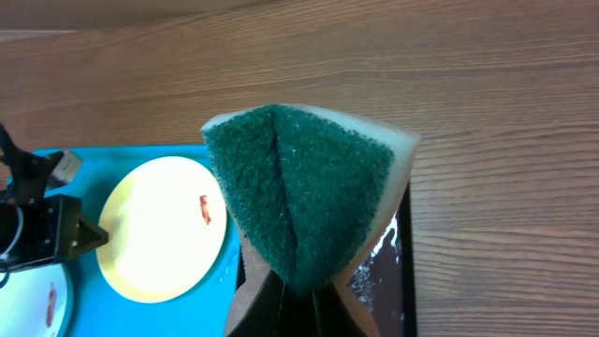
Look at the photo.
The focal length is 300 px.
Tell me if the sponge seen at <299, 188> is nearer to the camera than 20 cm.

Yes

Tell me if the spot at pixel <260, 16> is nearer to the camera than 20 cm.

No

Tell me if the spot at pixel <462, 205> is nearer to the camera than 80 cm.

Yes

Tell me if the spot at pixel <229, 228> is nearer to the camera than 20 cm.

No

